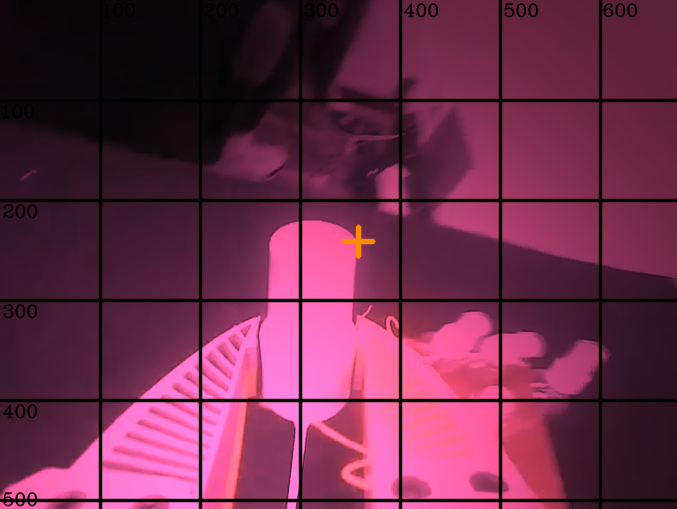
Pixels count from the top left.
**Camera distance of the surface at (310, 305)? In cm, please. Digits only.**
11.0

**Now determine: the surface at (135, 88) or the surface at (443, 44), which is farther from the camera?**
surface at (443, 44)

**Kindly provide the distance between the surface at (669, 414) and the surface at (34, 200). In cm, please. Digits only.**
71.3

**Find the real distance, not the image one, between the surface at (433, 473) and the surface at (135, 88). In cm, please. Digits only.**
76.3

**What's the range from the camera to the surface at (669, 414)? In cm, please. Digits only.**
55.9

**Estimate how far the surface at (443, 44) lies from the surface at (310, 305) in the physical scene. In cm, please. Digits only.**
164.7

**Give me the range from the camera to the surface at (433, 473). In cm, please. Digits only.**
7.6

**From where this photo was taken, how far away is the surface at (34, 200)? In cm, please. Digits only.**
42.8

